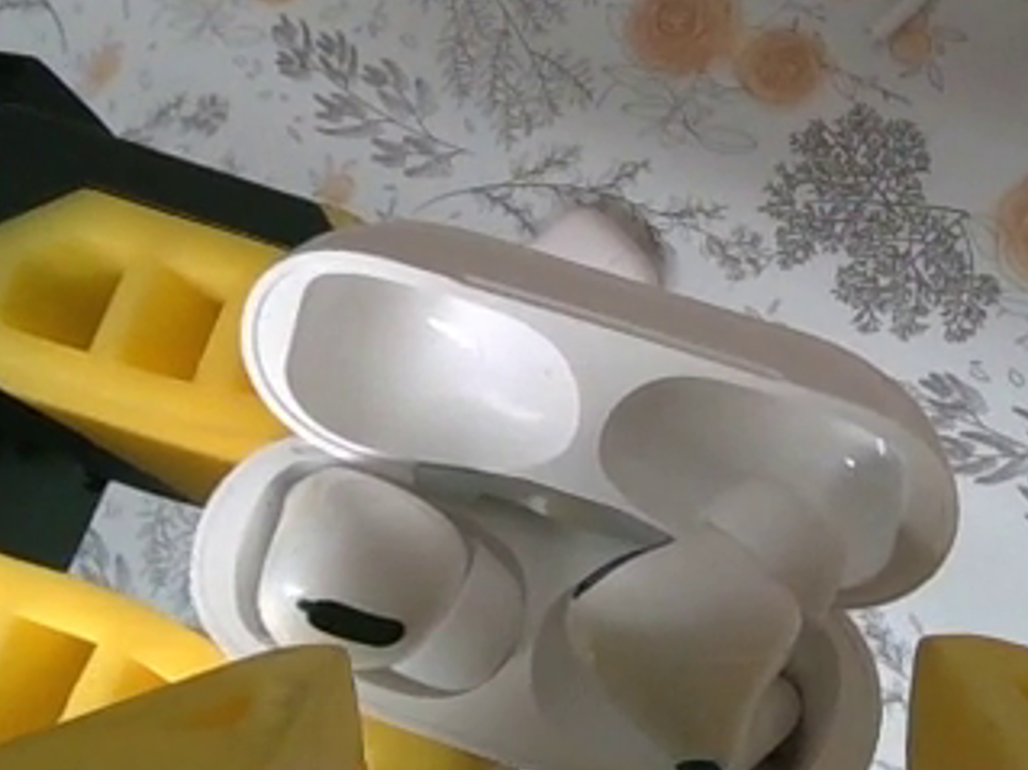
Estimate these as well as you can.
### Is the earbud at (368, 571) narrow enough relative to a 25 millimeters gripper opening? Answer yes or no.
Yes.

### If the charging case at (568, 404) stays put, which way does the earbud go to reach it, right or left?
right

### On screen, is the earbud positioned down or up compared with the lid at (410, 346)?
down

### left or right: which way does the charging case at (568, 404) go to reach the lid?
left

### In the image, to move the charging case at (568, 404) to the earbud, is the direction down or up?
down

